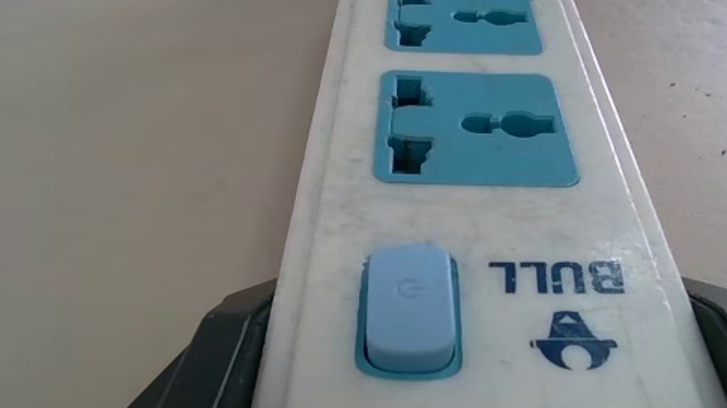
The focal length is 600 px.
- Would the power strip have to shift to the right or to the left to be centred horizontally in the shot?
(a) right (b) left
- b
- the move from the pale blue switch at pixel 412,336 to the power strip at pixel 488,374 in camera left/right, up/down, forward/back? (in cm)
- 0.9 centimeters to the right, then 0.4 centimeters down, then 0.1 centimeters back
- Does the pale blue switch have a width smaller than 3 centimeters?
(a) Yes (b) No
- a
